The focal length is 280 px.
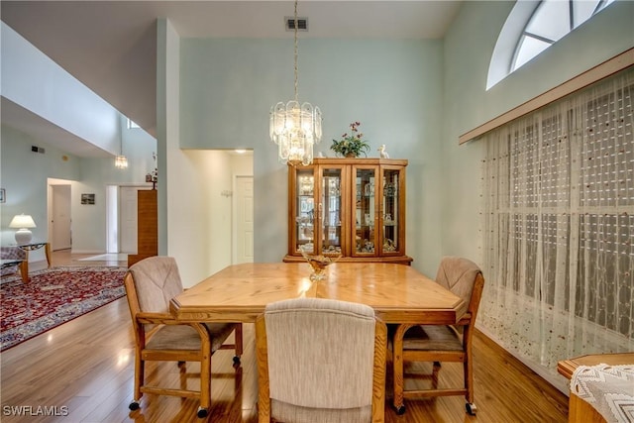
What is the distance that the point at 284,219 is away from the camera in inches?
139

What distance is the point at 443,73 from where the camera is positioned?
3498mm

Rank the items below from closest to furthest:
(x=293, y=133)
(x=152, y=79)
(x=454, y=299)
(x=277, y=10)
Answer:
(x=454, y=299), (x=293, y=133), (x=277, y=10), (x=152, y=79)

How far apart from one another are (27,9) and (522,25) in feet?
16.0

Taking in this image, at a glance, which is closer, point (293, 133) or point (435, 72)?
point (293, 133)

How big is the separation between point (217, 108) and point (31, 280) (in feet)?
14.1

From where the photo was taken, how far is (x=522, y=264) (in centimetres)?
206

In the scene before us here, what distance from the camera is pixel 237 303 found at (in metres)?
1.38

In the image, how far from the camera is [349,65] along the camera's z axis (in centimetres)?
354

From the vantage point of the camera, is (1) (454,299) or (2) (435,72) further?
(2) (435,72)

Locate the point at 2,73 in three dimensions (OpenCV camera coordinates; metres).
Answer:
(-5.01, -2.19, 4.44)

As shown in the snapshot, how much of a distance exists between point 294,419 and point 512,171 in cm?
226

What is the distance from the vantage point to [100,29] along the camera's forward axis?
3266 millimetres

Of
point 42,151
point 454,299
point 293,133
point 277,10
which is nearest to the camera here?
point 454,299

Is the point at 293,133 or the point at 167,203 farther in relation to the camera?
the point at 167,203

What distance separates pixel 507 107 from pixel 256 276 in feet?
7.89

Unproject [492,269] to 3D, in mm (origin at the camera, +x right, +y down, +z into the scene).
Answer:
(1538, 511, 2438)

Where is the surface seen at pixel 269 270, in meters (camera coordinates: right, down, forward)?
(-0.36, 0.45, 2.12)

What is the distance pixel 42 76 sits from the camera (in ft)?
17.0

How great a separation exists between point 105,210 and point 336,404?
884 centimetres

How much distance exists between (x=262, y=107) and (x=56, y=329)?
10.5ft

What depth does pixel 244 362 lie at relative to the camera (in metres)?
2.18

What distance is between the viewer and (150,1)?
2.93 m
